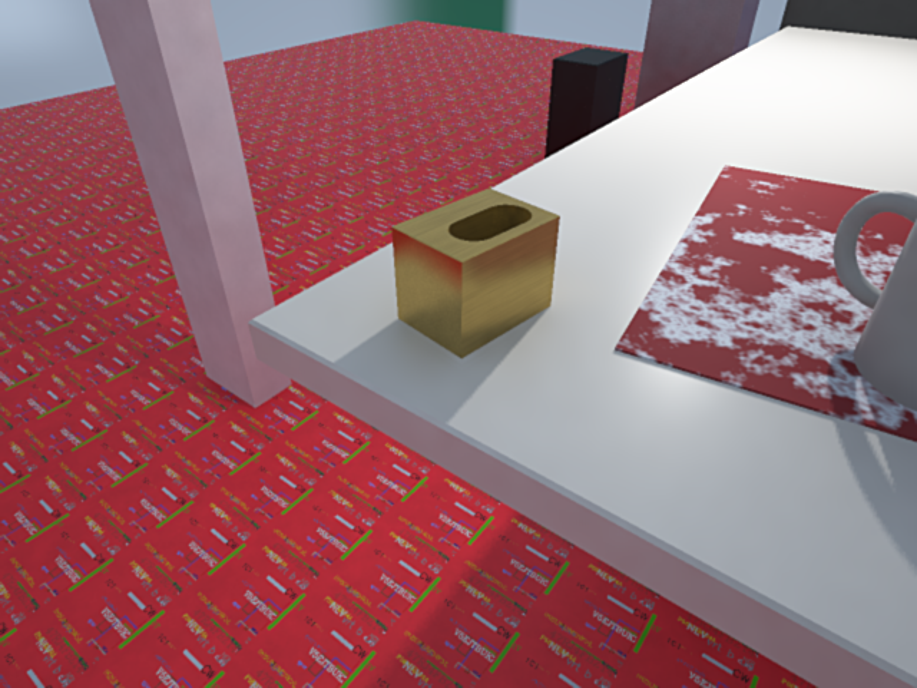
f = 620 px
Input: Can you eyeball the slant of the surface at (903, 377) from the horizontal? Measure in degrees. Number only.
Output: 90
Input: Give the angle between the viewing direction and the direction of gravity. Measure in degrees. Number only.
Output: 54
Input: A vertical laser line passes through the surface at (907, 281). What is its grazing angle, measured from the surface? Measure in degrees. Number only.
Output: 0
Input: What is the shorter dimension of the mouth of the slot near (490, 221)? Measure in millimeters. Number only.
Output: 24
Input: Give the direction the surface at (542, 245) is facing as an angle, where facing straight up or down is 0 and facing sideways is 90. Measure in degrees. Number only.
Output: 90
